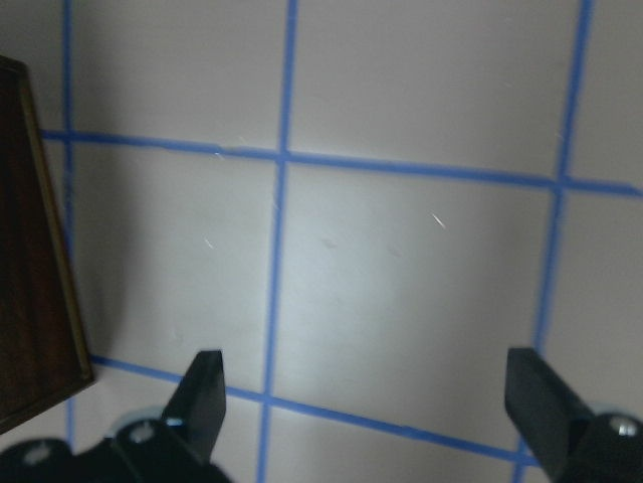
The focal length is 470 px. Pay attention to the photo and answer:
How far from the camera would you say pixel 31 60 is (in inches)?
19.10

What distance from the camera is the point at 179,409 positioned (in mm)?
109

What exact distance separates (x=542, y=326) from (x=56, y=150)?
1.650ft

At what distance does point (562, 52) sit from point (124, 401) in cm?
54.0

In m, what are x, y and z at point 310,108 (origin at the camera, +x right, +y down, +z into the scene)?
(-0.017, -0.117, 0.419)

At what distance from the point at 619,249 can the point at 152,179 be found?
423 mm

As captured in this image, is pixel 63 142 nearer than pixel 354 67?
No

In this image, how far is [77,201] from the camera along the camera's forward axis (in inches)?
19.49

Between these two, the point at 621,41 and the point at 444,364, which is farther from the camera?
the point at 444,364

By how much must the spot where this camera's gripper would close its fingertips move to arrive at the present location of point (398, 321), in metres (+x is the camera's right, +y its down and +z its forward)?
(0.051, 0.035, 0.265)

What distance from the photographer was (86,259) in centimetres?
50.3

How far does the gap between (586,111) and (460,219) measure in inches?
4.95

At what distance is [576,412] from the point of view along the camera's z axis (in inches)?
4.23

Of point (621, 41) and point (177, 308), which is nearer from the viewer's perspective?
point (621, 41)

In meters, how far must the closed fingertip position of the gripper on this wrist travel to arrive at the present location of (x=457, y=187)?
0.268

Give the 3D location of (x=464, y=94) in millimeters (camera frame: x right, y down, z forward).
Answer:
(110, -119, 384)

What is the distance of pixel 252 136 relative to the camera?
436 mm

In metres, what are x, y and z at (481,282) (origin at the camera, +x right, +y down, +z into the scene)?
(0.130, 0.036, 0.400)

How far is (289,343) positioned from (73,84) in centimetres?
34.2

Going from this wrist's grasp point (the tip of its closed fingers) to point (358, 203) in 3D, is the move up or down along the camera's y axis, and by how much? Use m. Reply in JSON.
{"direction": "up", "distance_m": 0.071}

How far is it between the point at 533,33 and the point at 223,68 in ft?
0.875

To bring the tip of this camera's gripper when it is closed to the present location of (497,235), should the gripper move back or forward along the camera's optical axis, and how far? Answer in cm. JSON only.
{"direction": "forward", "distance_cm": 23.3}

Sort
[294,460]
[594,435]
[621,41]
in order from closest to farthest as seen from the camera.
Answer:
[594,435] → [621,41] → [294,460]

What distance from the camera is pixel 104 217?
0.490 metres

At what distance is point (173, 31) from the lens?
44.2 centimetres

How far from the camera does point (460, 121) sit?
0.388 m

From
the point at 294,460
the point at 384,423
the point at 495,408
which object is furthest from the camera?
the point at 294,460
